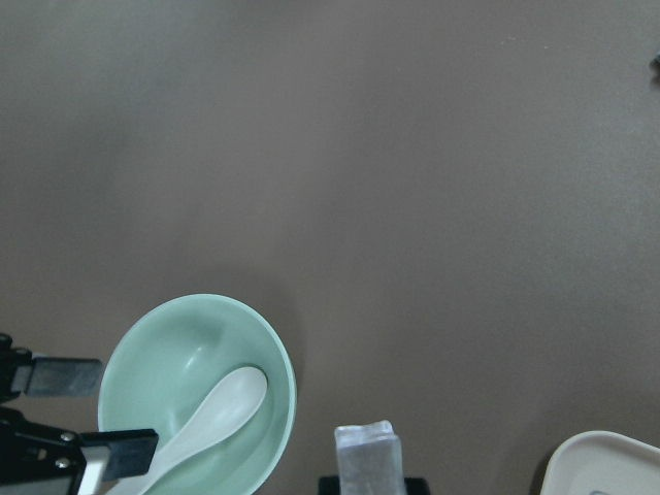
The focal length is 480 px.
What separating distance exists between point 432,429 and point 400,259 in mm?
120

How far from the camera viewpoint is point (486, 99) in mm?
377

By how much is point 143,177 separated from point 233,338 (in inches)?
7.15

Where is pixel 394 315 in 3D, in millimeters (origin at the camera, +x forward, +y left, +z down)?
(346, -46, 50)

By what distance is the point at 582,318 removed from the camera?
31.9cm

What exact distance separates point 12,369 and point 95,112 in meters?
0.291

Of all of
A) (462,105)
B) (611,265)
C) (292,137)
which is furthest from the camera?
(292,137)

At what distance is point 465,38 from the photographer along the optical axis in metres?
0.396

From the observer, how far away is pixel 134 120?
0.448m

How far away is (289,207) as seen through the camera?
388 millimetres

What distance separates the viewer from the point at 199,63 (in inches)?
17.72

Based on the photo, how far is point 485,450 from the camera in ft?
1.015

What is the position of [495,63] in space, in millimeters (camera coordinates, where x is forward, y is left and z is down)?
(384, -132, -147)

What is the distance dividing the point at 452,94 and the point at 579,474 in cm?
28.4

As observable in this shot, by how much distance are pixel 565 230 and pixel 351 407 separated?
0.644 ft

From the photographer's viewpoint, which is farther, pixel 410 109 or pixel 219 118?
pixel 219 118

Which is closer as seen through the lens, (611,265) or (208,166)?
(611,265)

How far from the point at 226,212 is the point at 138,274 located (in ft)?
0.296

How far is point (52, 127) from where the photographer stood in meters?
0.468

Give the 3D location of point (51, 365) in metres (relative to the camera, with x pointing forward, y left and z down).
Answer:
(0.269, 0.158, 0.068)

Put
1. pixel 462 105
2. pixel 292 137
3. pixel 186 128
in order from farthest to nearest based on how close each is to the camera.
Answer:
pixel 186 128
pixel 292 137
pixel 462 105

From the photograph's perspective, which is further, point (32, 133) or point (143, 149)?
point (32, 133)

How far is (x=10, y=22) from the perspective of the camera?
52.5cm
